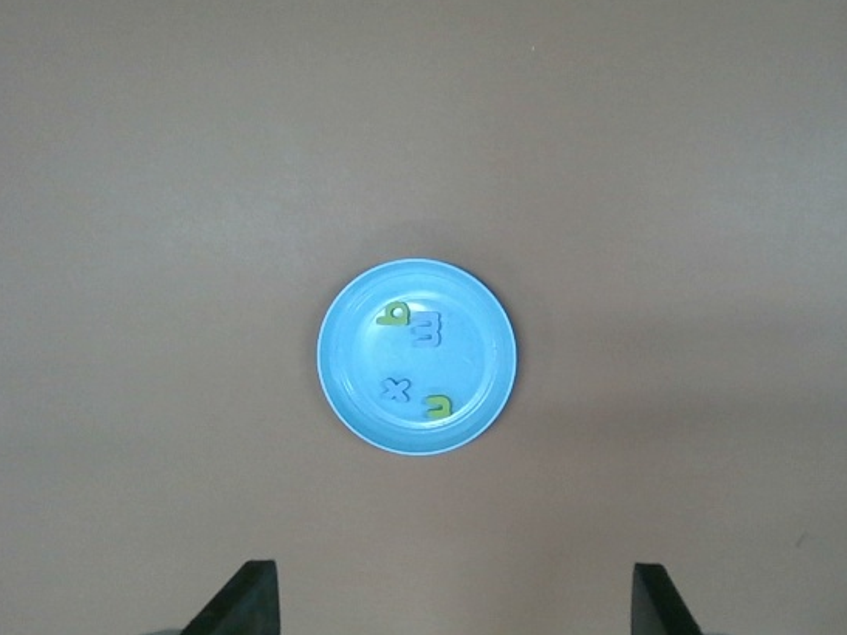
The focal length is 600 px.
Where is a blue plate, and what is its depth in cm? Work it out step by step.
Location: (417, 339)
Edges: (318, 356), (516, 356)
Span in the image = 516 - 318 = 198 px
Actual span ≈ 19.9 cm
Distance = focal length * actual span / span in the image = 600 * 19.9 / 198 = 60.3 cm
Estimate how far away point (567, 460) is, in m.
0.650
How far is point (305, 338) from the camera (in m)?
0.621
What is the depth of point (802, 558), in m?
0.678
